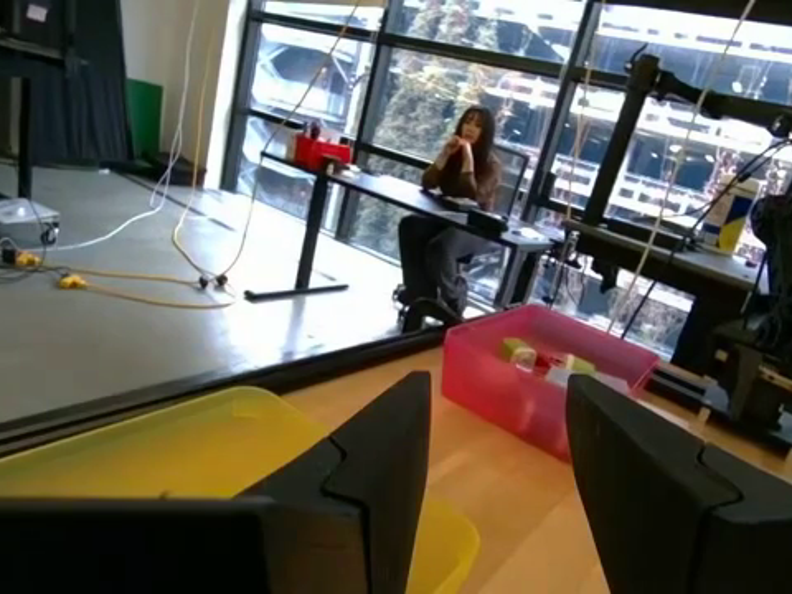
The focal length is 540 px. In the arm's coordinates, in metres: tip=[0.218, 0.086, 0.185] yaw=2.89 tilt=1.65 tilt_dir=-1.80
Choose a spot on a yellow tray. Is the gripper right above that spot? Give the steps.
Yellow tray: pixel (197, 454)
Where the gripper would land: below the image
Offset right in the image ~ -0.120 m
Offset up in the image ~ 0.191 m
Image right, in the arm's axes = (cos(yaw), sin(yaw)) = (cos(2.89), sin(2.89)) = (-0.969, 0.249)
Image up, in the arm's axes = (-sin(yaw), cos(yaw)) = (-0.249, -0.969)
Move = offset right * image right + offset up * image up = -0.120 * (-0.969, 0.249) + 0.191 * (-0.249, -0.969) = (0.069, -0.215) m
Target = tip + move = (0.218, 0.086) + (0.069, -0.215) = (0.287, -0.129) m
Distance to move = sqrt(0.069**2 + (-0.215)**2) = 0.226 m
Lined up (within 0.02 m)? 0.226 >= 0.02, so no
